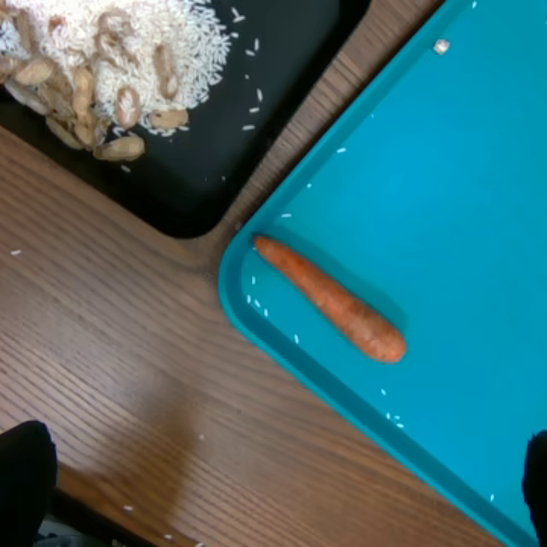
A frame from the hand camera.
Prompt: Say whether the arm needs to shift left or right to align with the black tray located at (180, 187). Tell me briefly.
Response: Left, judging by the image.

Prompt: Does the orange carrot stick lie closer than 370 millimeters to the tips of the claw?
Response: yes

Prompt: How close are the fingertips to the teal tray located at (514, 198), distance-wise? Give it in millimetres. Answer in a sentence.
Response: I estimate 298 millimeters.

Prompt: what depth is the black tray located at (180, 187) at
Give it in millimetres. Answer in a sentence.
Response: It's about 313 millimeters away.

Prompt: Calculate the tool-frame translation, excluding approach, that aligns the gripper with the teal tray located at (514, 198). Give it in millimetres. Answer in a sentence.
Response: Move 152 millimeters right and 29 millimeters down.

